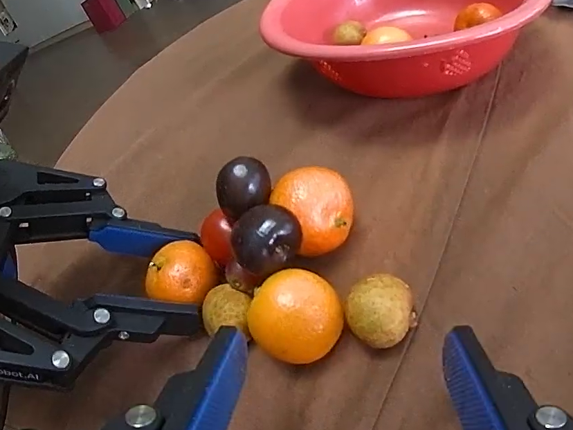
To push the red tomato at (215, 231) toward the yellow-green round fruit at (380, 316), should I put my hand on the left or right side of the red tomato at (215, 231), as seen from the camera? Answer: Left.
Working up from the photo's lower edge, would the yellow-green round fruit at (380, 316) be met sooner than the red tomato at (215, 231)? Answer: Yes.
Which vertical edge of the frame is the closest one to the yellow-green round fruit at (380, 316), left or right? Answer: Right.
